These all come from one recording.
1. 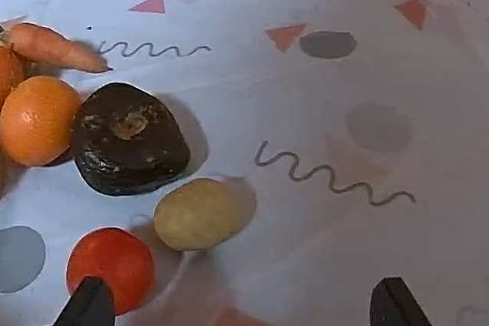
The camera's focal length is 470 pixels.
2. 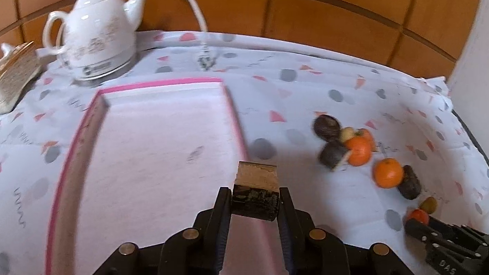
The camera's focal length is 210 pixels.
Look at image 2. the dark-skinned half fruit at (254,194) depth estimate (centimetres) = 10.9
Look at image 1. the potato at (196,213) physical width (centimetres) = 3.0
